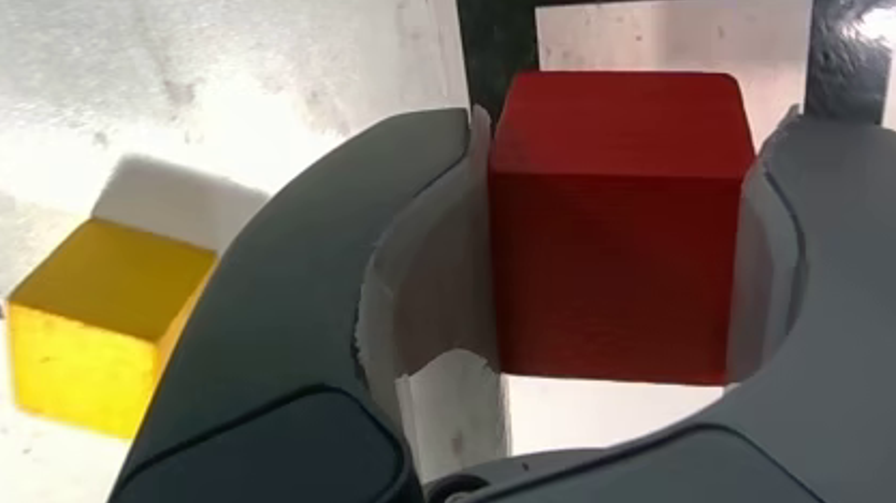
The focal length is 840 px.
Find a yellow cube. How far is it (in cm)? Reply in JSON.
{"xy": [97, 317], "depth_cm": 21.1}
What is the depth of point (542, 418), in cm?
25.9
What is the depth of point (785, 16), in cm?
18.6
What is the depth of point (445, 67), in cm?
20.2
